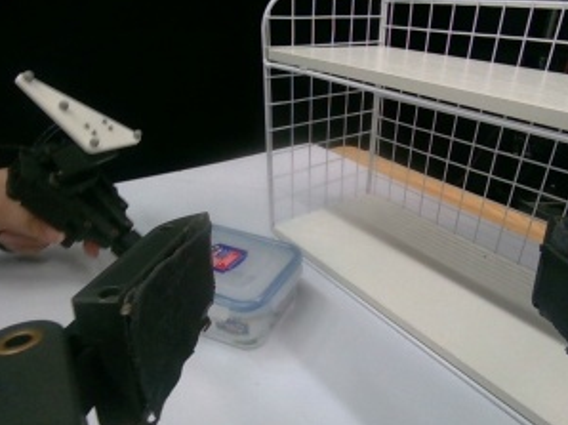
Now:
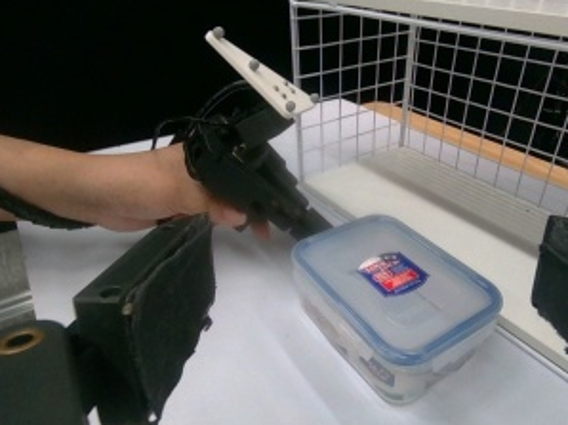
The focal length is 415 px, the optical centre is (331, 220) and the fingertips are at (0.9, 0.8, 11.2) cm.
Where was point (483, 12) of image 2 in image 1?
[438, 88]
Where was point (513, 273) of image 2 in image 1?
[468, 316]
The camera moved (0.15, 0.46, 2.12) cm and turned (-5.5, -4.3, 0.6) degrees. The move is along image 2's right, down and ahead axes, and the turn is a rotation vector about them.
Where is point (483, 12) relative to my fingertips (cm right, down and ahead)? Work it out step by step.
Match in image 1: (438, 88)
Lens distortion: small, but there's too little parallax to triangulate reliably
Depth ~ 23.4 cm
Right of the camera = (x - centre x) * depth / focal length = (483 - 331) * 23.4 / 415 = 8.6 cm
Down from the camera = (y - centre y) * depth / focal length = (12 - 220) * 23.4 / 415 = -11.7 cm
Offset = (right, down, depth) - fingertips = (8.6, -11.7, 23.4) - (0.9, 0.8, 11.2) = (7.7, -12.5, 12.2) cm
Between the fingers? no
